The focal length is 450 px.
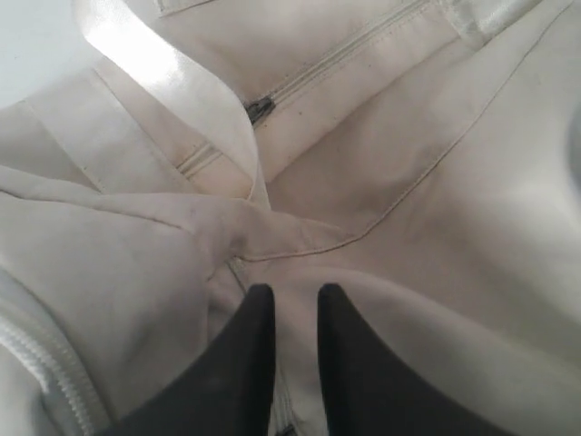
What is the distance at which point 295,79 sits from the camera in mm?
265

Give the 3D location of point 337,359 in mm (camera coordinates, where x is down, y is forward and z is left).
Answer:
(30, 85, -9)

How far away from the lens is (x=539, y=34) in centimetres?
26.5

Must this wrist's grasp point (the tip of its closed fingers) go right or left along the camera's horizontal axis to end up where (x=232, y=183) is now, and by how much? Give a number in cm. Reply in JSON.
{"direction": "left", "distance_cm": 3.3}

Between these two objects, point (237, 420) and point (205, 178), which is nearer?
point (237, 420)

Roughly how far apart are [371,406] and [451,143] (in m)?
0.239

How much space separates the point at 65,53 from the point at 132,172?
95 millimetres

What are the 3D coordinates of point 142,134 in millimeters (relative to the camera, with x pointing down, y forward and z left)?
(-33, 237, 77)

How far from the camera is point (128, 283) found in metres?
0.130

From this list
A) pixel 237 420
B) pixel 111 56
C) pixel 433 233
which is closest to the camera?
pixel 237 420

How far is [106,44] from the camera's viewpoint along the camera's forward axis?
0.724 feet

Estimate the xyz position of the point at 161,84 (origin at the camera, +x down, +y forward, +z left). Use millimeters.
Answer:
(-56, 222, 63)

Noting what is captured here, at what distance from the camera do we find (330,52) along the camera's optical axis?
273 millimetres

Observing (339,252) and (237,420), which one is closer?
(237,420)

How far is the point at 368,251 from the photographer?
0.271 m

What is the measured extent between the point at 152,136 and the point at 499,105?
20.0cm

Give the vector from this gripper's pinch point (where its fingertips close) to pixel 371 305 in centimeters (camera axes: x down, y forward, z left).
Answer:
(2.1, 10.0, -3.9)

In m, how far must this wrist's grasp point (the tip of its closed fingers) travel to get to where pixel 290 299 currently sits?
0.090

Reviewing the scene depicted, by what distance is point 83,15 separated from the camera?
8.57 inches

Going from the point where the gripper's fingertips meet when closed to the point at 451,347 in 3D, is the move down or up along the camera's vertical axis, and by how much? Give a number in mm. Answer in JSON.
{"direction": "down", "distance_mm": 38}

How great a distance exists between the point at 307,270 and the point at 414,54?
0.165 metres

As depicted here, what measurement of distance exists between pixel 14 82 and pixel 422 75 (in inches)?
9.81

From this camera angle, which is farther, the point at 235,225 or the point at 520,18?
the point at 520,18

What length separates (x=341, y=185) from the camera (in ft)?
0.909

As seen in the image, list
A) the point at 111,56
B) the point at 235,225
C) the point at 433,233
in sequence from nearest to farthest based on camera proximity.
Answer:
the point at 235,225, the point at 111,56, the point at 433,233

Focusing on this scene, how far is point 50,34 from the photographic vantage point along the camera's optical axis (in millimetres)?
269

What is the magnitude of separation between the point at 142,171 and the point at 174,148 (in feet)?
0.067
